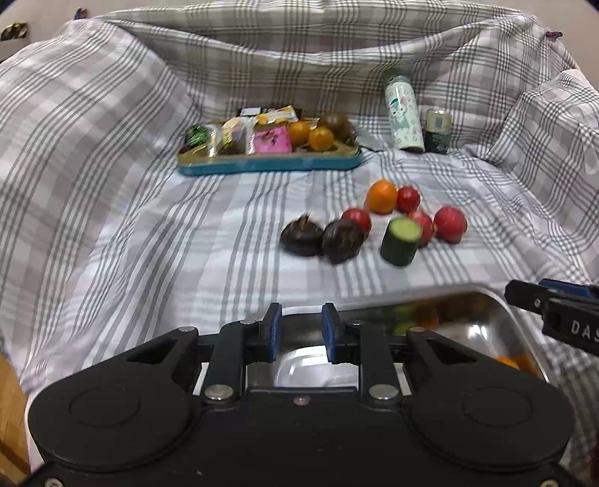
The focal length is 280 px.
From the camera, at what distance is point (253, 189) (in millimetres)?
382

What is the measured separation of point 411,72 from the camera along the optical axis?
0.49 metres

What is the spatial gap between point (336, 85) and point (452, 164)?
29.8cm

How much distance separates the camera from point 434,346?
0.278ft

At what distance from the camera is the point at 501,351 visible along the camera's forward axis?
0.659ft

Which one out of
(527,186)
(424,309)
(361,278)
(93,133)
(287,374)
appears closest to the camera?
(287,374)

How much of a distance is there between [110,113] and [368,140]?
1.492 ft

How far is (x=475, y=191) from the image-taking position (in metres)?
0.40

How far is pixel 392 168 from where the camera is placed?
1.448 feet

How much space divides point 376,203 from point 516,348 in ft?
0.75

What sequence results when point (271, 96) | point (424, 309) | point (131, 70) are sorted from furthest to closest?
point (271, 96)
point (131, 70)
point (424, 309)

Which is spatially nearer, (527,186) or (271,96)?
(527,186)

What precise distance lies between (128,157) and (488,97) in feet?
2.32

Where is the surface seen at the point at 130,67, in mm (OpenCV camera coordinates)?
(-323, -332, 370)

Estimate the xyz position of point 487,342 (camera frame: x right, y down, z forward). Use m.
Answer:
(0.180, 0.095, 0.215)

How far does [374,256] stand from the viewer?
282 mm

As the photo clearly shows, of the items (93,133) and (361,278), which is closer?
(361,278)

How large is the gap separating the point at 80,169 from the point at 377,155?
0.46 m

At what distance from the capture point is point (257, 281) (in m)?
0.25

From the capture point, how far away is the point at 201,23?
0.41m

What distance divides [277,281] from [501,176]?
1.618 feet

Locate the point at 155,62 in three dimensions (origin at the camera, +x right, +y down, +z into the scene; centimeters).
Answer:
(-30.4, -37.8, 42.9)

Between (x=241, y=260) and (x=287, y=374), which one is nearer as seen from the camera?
(x=287, y=374)
